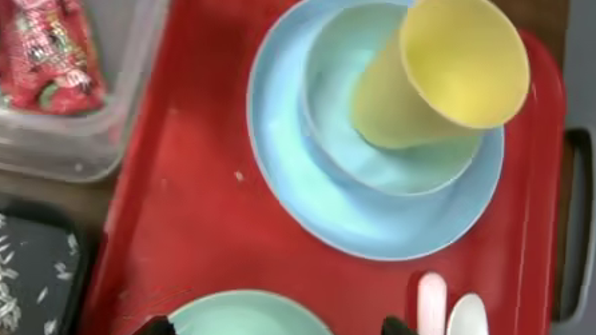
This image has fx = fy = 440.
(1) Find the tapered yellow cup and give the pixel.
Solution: (x=447, y=71)
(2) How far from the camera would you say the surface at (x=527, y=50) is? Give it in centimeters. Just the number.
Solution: 35.1
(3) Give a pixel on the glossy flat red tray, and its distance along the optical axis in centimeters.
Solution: (x=187, y=212), 25.9 centimeters
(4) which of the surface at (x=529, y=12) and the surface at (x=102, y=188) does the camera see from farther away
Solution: surface at (x=529, y=12)
